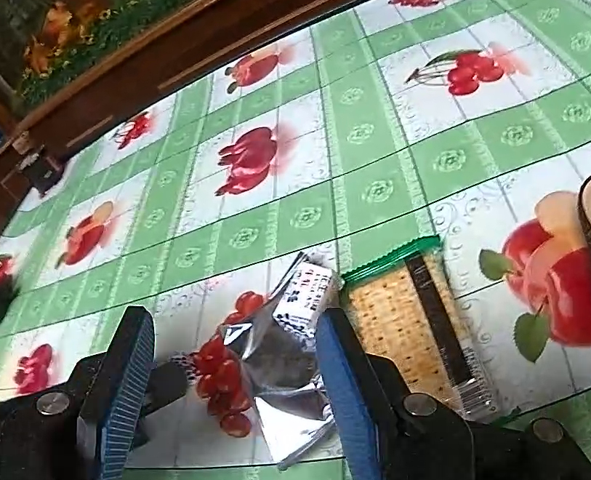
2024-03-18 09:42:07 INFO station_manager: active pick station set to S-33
Prompt: i need the depth for the tablecloth at (515,78)
In mm, please. Use a full sentence.
Response: Measured from the camera, the tablecloth at (515,78) is 292 millimetres away.

Prompt: What depth does the camera see the spot at (103,5) at in mm? Use a full sentence.
Response: The distance between the lens and the spot at (103,5) is 1108 millimetres.

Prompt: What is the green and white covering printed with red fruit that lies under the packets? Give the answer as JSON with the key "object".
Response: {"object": "tablecloth"}

Prompt: I need to know: is the spot at (253,427) over 100 millimetres from the camera? (Y/N)
Response: Y.

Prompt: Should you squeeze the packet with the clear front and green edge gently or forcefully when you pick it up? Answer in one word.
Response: Gently

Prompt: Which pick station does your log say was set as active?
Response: Station S-33

Prompt: The spot at (526,214) is how far from the camera in mm? Use a full sentence.
Response: The camera is separated from the spot at (526,214) by 223 millimetres.

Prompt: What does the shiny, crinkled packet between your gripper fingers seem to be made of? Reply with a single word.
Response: Foil

